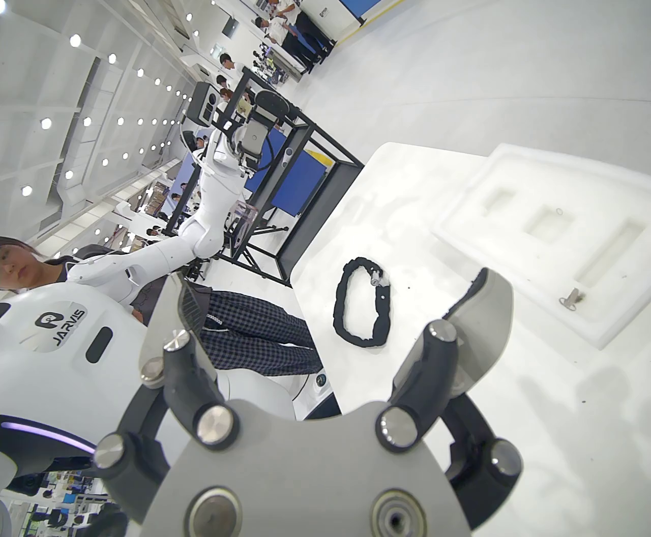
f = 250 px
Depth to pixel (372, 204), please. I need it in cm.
Approximately 74.7 cm
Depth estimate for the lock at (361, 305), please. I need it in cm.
Approximately 60.9 cm
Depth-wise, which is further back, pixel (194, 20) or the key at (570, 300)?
Pixel (194, 20)
